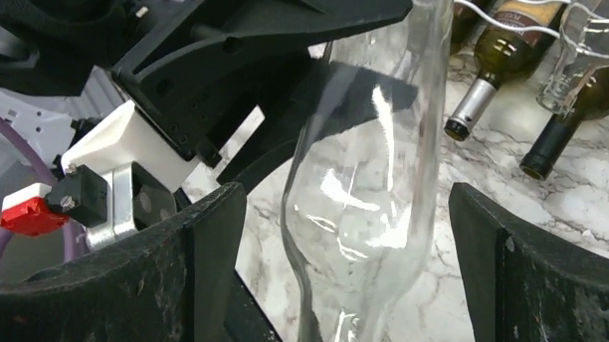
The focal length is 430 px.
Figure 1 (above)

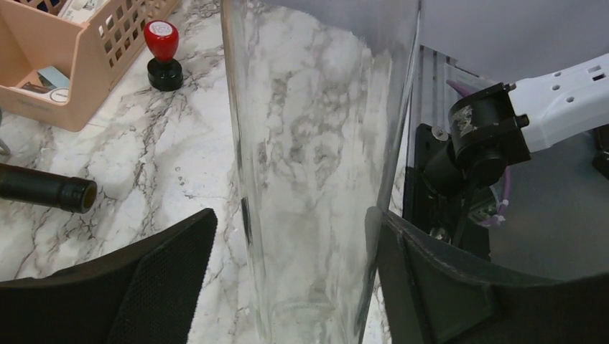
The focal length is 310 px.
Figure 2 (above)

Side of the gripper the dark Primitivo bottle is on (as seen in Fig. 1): right
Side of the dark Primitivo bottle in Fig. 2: left.
